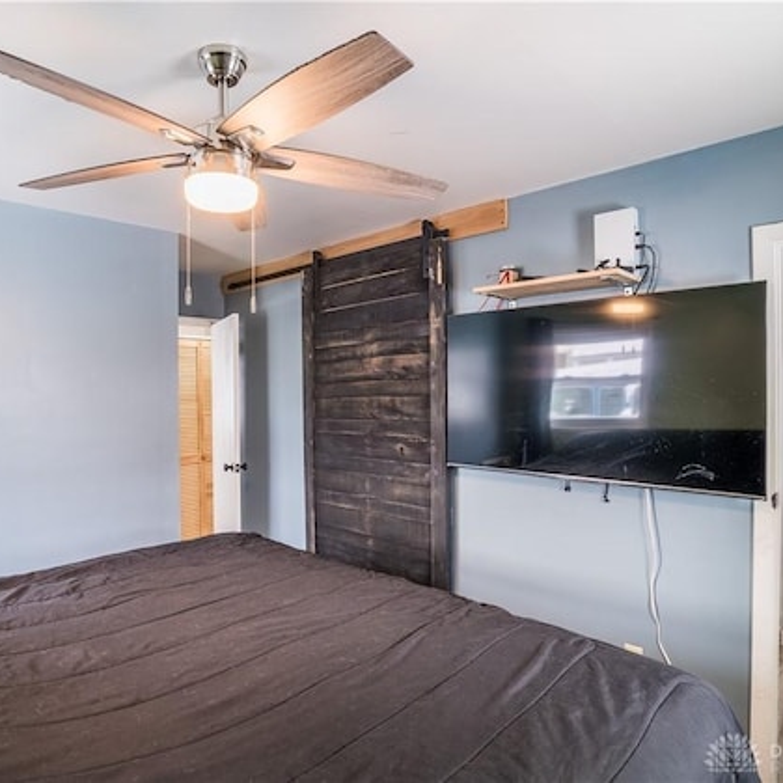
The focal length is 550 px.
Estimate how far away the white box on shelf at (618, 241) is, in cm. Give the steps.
Opposite edges: (623, 208), (623, 267)
True span ~ 24.9 cm
Span in pixels = 267 - 208 = 59 px
Depth = focal length * true span / span in pixels = 550 * 24.9 / 59 = 232.1 cm
